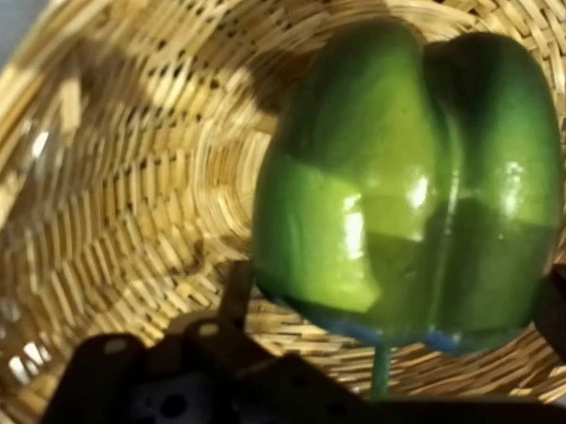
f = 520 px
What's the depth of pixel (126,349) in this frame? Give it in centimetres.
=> About 10.5cm.
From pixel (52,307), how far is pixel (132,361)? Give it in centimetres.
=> About 5.4cm.
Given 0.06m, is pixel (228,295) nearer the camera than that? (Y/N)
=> N.
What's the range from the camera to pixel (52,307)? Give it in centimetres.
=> About 14.4cm.
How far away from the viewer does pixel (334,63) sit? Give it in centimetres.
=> About 12.4cm.
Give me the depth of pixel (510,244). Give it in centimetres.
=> About 11.7cm.
